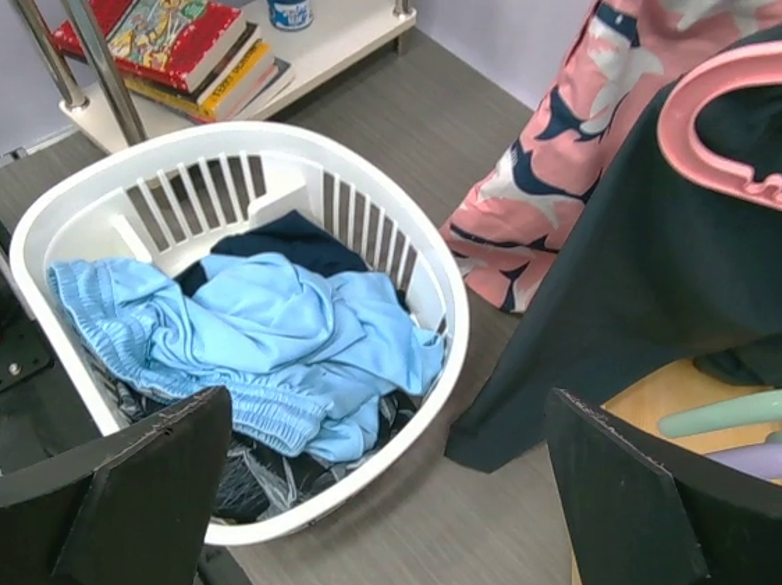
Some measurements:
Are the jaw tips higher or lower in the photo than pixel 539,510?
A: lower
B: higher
B: higher
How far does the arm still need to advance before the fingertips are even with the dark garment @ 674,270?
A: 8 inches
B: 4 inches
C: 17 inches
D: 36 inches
A: 8 inches
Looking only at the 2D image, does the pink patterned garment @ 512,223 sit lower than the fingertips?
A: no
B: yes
A: no
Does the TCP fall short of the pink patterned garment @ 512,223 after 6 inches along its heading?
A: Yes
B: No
A: Yes
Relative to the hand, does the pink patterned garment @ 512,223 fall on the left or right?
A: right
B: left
A: right
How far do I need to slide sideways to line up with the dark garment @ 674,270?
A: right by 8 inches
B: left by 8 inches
A: right by 8 inches
